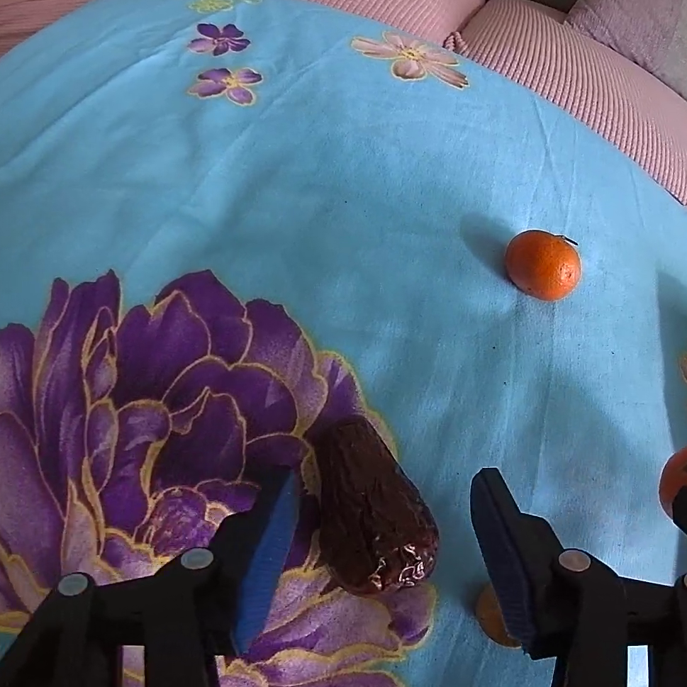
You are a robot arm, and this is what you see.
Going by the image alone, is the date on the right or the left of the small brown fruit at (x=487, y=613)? left
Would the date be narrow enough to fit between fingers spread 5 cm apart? yes
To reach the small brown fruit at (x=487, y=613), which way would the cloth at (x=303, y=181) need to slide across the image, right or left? right
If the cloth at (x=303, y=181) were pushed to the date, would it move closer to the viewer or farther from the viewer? closer
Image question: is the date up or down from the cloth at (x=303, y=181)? down
